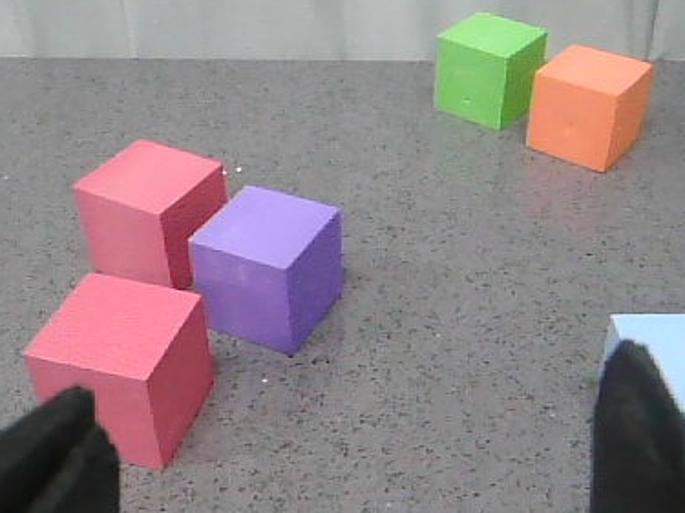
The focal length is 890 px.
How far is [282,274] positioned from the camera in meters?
0.451

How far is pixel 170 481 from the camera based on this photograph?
1.386ft

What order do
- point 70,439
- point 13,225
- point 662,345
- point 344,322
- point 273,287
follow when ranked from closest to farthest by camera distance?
1. point 70,439
2. point 662,345
3. point 273,287
4. point 344,322
5. point 13,225

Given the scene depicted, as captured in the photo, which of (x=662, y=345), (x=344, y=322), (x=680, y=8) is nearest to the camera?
(x=662, y=345)

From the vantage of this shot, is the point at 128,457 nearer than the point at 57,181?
Yes

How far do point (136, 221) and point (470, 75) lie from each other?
0.291 m

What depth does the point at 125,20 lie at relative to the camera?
77.0 centimetres

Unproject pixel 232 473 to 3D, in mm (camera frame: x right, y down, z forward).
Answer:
(-51, 102, 424)

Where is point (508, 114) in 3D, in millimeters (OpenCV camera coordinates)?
(126, -108, 673)

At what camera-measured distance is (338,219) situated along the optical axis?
49.1 centimetres

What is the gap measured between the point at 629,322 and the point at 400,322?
0.137m

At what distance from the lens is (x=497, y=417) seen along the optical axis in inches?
17.57

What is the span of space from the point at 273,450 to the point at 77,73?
454mm

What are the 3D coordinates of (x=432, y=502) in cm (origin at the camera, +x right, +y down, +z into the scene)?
(4.1, 11.2, 40.7)

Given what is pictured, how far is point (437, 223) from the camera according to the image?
1.906 feet

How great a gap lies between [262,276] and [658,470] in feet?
1.219

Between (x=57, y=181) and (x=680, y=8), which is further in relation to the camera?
(x=680, y=8)

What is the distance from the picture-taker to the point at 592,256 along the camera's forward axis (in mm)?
548

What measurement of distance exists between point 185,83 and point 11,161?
0.528 ft

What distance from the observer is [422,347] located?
489mm

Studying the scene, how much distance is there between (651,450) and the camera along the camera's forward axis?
9.6 cm

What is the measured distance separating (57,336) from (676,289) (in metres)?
0.343
